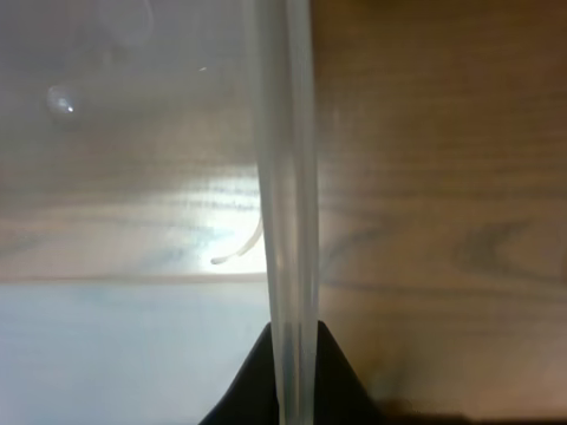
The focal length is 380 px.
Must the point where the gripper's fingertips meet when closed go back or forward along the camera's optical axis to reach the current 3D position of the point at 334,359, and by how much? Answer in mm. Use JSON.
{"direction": "back", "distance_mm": 24}

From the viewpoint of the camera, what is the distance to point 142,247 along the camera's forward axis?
0.222 metres

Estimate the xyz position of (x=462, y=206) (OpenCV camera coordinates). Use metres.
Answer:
(0.096, -0.004, 0.203)

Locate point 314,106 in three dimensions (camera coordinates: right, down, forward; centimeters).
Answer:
(1.5, -4.9, 17.7)

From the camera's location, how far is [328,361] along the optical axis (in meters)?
0.069

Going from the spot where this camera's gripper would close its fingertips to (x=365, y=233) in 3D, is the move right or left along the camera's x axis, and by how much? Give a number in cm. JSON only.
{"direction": "right", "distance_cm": 4.5}

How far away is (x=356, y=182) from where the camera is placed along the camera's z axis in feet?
0.647

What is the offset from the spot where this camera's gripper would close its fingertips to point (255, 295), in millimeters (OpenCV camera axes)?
(-18, 18, 146)

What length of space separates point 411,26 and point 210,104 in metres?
0.094

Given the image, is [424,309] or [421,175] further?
[424,309]

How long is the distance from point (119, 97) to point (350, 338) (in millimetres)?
202

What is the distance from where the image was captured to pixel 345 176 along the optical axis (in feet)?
0.641

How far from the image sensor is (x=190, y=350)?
0.268m

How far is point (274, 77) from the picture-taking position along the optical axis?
0.562 ft

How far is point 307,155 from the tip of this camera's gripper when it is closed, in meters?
0.115

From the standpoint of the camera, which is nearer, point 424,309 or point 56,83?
point 56,83

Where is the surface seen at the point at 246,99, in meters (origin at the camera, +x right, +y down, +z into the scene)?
(-0.017, -0.052, 0.176)

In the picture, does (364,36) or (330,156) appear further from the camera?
(330,156)

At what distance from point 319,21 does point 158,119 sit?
8.5 centimetres

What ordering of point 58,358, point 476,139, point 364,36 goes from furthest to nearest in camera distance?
point 58,358 → point 476,139 → point 364,36

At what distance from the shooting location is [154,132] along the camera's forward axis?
0.607ft

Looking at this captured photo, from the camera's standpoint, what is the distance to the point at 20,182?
0.201 metres

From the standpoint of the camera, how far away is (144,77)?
0.564ft

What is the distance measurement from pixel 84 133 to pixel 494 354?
0.963 ft

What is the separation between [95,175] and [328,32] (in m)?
0.135

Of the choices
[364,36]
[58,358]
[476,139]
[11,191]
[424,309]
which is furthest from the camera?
[58,358]

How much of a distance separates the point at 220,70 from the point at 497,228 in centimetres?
16.9
